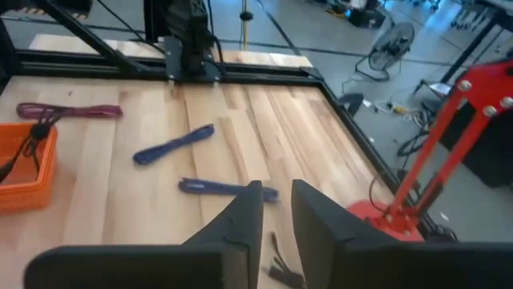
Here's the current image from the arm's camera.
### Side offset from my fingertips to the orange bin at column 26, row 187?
left: 28.1 centimeters

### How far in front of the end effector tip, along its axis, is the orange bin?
~17.2 centimeters

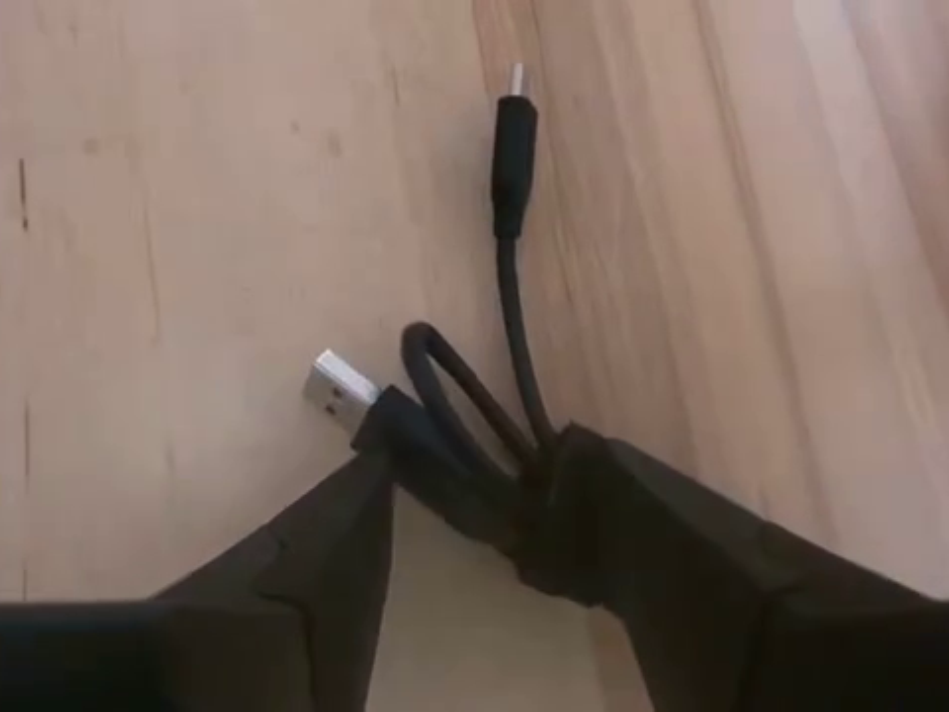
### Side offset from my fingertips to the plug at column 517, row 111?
right: 0.3 centimeters

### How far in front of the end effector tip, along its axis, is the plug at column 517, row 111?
~2.3 centimeters

